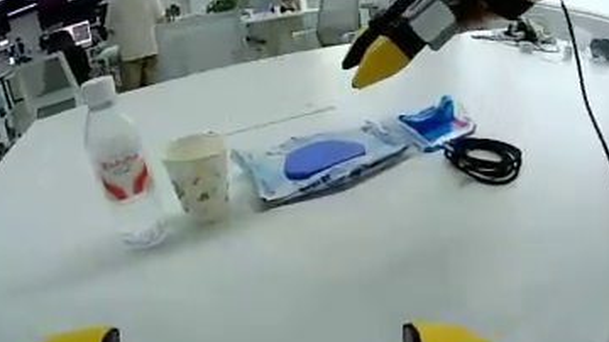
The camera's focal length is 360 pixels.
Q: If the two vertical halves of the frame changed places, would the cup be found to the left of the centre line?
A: No
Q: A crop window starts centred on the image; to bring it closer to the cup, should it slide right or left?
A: Left
